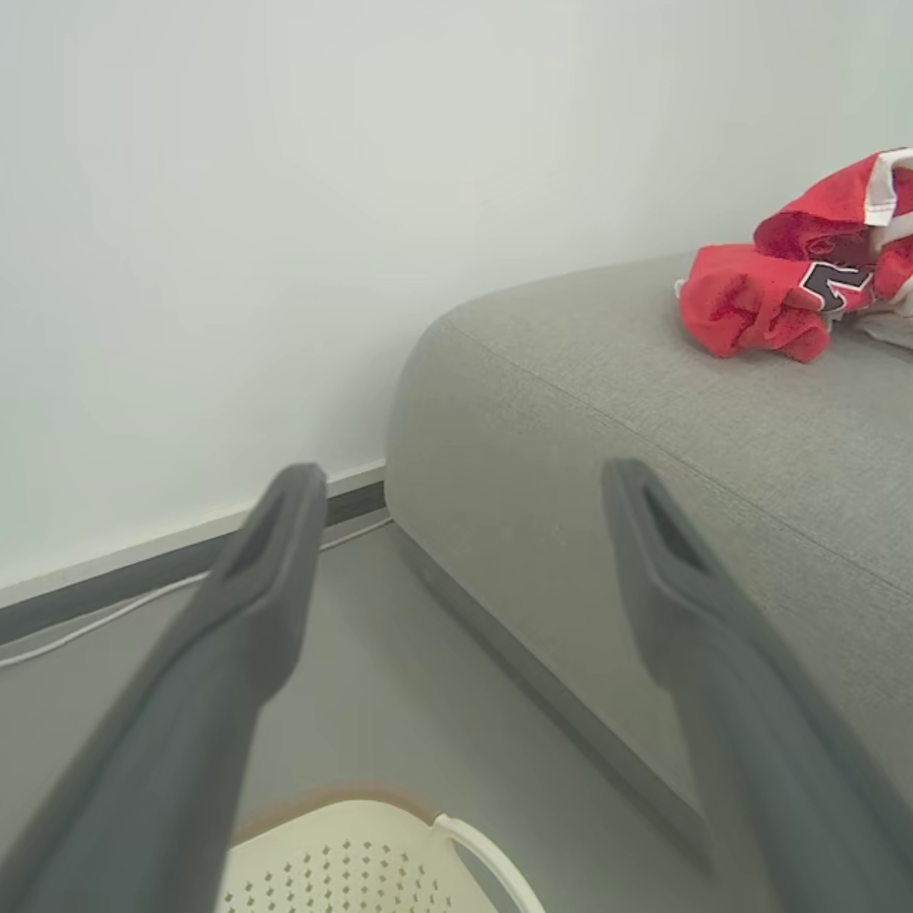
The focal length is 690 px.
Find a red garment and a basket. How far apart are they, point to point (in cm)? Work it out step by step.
Red garment: pixel (756, 301), depth ≈ 49.9 cm
Basket: pixel (357, 858), depth ≈ 43.6 cm
Gap in the image plane ≈ 46.0 cm
Depth gap = 49.9 - 43.6 = 6.3 cm
Straight-line distance = √(gap in the image plane² + depth gap²) = √(46.0² + 6.3²) = 46.4 cm
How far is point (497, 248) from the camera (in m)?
0.841
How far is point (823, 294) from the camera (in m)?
0.505
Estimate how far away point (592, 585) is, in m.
0.497
